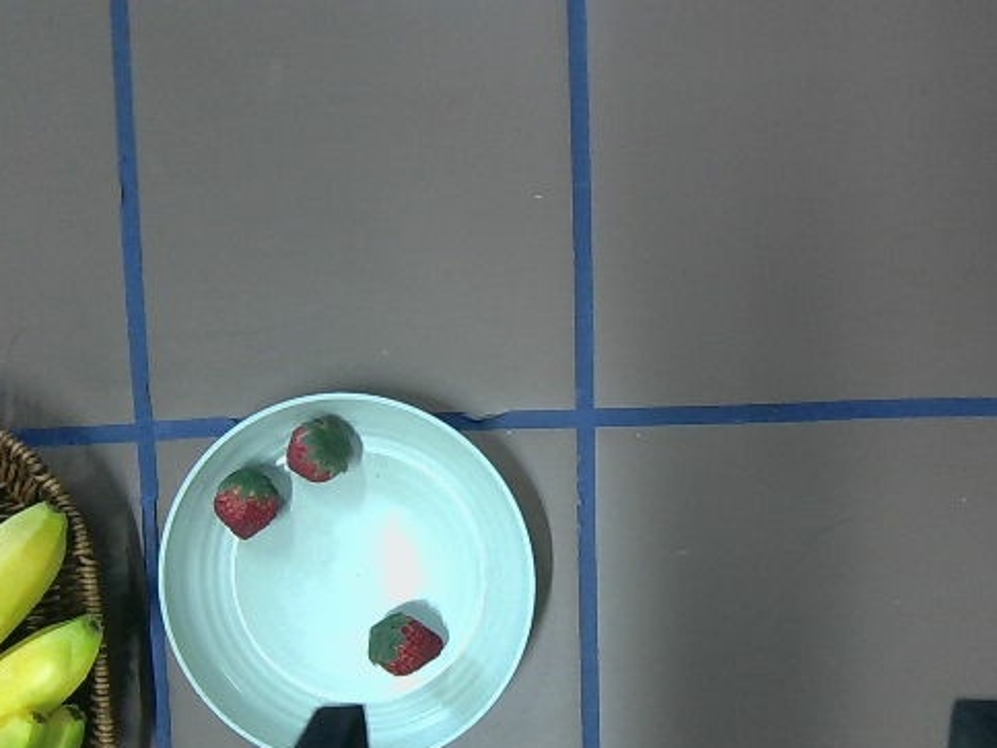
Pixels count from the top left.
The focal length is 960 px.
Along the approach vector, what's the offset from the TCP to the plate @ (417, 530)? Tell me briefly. Along the gripper's pointing direction, the plate @ (417, 530) lies ahead of the fingertips by 345 millimeters.
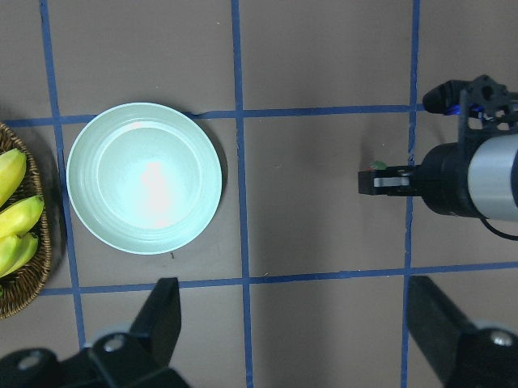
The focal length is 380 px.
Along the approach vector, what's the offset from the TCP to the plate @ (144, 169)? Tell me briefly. Along the gripper's pointing direction, the plate @ (144, 169) lies ahead of the fingertips by 346 millimeters.
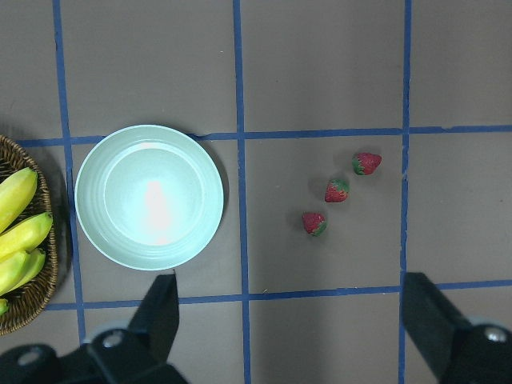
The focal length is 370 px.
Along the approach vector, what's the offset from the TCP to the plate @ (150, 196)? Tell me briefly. Along the gripper's pointing direction, the plate @ (150, 196) lies ahead of the fingertips by 354 millimeters.
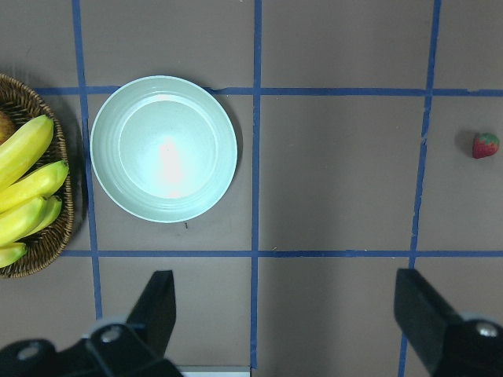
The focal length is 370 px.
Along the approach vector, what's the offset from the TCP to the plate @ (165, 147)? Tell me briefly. Along the gripper's pointing direction, the plate @ (165, 147) lies ahead of the fingertips by 358 millimeters.
